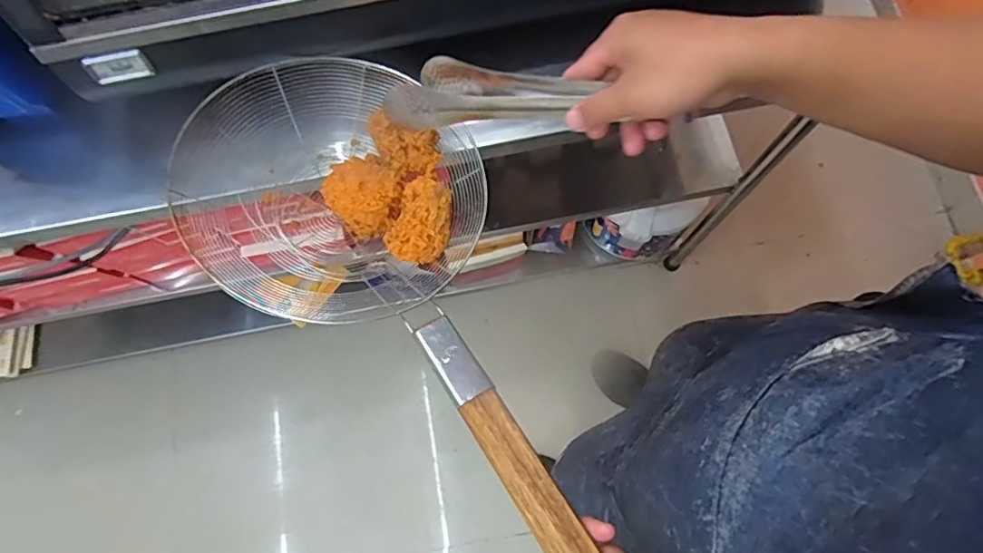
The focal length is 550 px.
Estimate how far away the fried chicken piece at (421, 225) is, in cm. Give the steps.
Edge pixels: (434, 177), (398, 260)
Actual size ~ 9.5 cm
Size in pixels = sqrt((434 - 398)**2 + (260 - 177)**2) = 90 px
Distance from the camera = focal length * actual size / size in pixels = 550 * 9.5 / 90 = 58.1 cm
